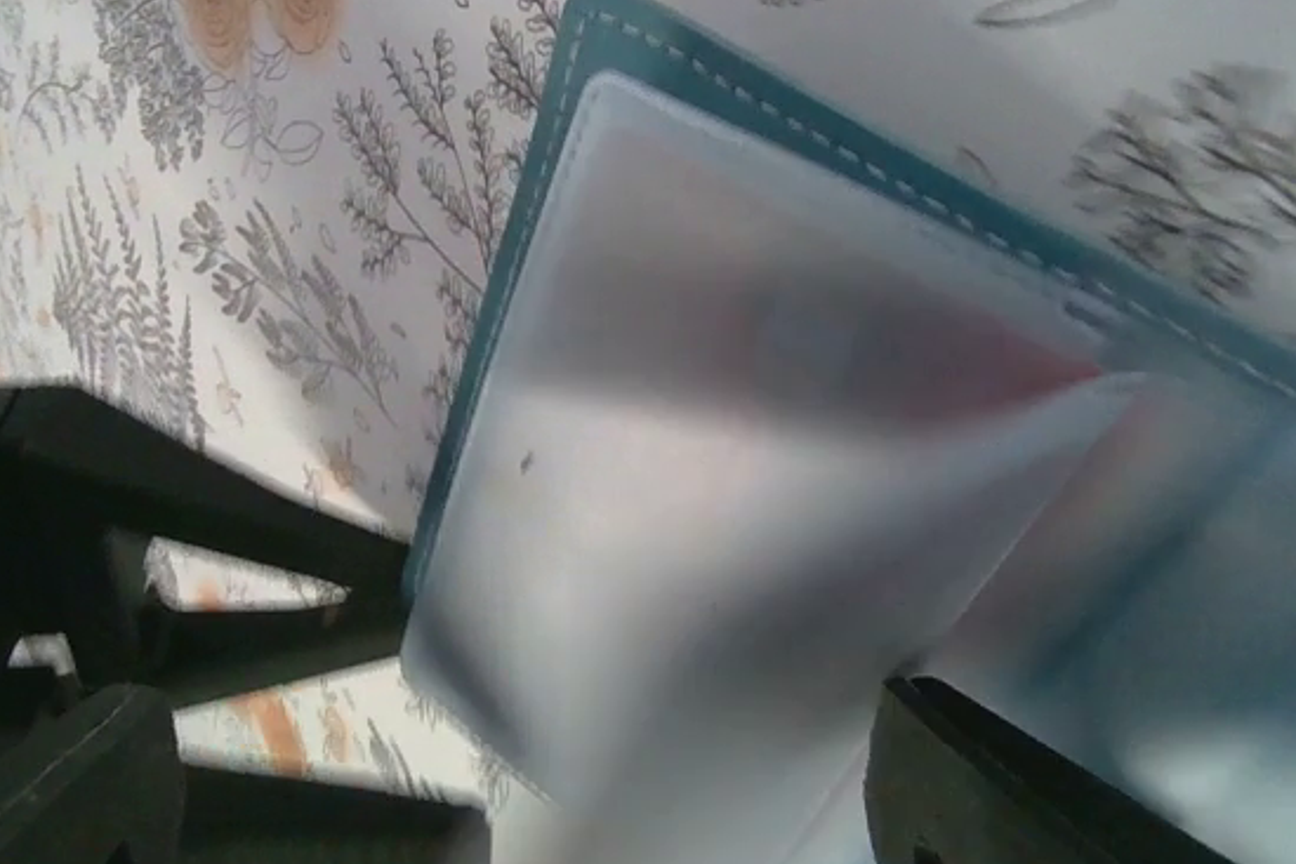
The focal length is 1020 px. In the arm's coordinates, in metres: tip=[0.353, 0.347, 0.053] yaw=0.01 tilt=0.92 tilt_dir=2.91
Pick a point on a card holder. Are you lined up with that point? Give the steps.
Card holder: at (1233, 632)
Where the gripper would land if lowered straight down: (705, 657)
Offset right in the image ≈ 0.043 m
Offset up in the image ≈ 0.017 m
Image right, in the arm's axes = (cos(yaw), sin(yaw)) = (cos(0.01), sin(0.01)) = (1.000, 0.010)
Image up, in the arm's axes = (-sin(yaw), cos(yaw)) = (-0.010, 1.000)
Move = offset right × image right + offset up × image up = 0.043 × (1.000, 0.010) + 0.017 × (-0.010, 1.000) = (0.043, 0.017) m
Target = tip + move = (0.353, 0.347) + (0.043, 0.017) = (0.396, 0.364) m
Distance to move = √(0.043² + 0.017²) = 0.046 m
Lined up (within 0.02 m)? 0.046 ≥ 0.02, so no
